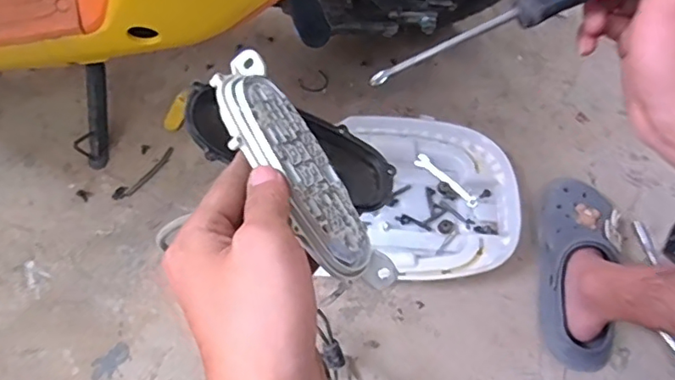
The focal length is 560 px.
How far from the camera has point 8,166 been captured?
86.7cm

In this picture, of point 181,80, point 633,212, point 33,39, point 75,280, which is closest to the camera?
point 33,39

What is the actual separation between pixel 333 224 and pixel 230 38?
2.512 feet

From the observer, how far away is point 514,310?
2.547ft

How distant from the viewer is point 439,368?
736 millimetres

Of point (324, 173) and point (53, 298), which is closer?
point (324, 173)

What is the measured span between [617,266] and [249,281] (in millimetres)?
602

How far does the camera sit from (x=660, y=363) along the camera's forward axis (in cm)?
74.2

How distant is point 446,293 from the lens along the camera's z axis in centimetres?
78.7

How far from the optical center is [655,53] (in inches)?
12.27

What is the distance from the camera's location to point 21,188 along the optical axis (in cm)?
84.9

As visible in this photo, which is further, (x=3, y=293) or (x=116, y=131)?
(x=116, y=131)

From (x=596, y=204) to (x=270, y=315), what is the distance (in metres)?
0.700

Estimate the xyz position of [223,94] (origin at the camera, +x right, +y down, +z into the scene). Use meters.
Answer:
(-0.060, -0.050, 0.293)

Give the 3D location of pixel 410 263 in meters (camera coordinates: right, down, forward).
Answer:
(0.099, 0.101, 0.771)

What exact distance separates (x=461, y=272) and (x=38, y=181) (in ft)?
2.103

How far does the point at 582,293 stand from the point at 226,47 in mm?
684

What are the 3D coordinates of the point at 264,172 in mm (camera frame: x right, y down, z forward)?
(-36, -9, 279)

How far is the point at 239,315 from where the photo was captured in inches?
8.68

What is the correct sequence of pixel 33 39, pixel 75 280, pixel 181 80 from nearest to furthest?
pixel 33 39 < pixel 75 280 < pixel 181 80

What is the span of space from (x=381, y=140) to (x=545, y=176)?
0.264 metres

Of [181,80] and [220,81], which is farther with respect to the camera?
[181,80]

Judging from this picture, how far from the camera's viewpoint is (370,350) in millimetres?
742
